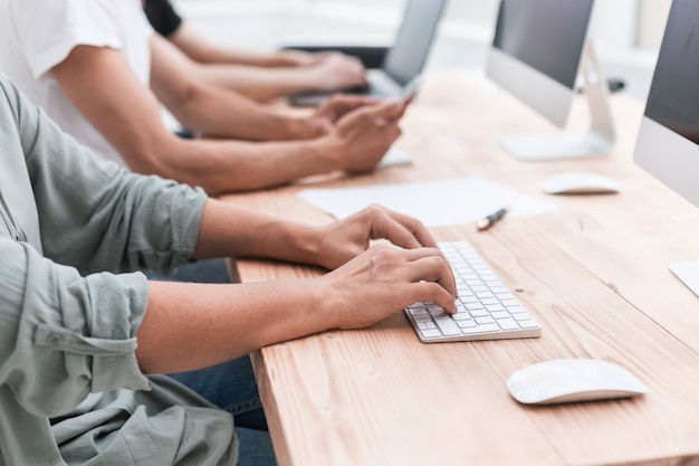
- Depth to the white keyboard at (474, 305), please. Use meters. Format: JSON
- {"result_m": 1.149}
